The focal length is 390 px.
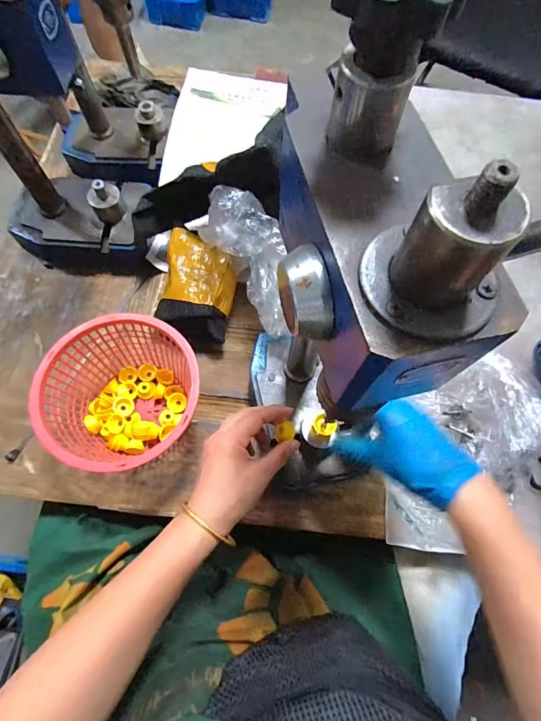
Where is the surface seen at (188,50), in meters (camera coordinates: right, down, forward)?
(-0.344, -1.304, 1.617)

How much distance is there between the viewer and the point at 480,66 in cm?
109.1

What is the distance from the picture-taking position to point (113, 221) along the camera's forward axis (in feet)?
1.812

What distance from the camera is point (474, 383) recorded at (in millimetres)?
508

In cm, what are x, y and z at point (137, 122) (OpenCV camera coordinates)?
(-20.4, -36.5, 59.0)

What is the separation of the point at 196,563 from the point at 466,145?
0.761m

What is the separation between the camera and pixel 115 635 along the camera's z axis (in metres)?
0.288

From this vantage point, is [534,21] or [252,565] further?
[534,21]

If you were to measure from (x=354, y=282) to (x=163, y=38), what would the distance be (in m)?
2.016

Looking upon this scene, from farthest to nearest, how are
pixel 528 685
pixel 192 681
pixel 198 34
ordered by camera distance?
pixel 198 34 > pixel 192 681 > pixel 528 685

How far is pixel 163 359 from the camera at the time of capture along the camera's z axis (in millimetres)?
508

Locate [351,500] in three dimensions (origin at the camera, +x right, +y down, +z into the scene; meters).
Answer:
(0.099, 0.171, 0.473)

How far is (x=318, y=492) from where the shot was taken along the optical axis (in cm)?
47.0

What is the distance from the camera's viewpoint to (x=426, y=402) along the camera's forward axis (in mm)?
505

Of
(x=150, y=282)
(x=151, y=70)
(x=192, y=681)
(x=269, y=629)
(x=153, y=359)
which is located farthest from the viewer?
(x=151, y=70)

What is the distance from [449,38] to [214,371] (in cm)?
116.4

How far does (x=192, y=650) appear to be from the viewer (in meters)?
0.353

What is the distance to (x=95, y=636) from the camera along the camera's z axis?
0.937ft

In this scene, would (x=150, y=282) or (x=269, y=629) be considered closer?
(x=269, y=629)

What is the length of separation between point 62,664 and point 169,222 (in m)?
0.478

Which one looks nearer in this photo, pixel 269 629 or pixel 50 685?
pixel 50 685

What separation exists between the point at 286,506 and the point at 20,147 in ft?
1.784

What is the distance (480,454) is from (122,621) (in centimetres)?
39.2
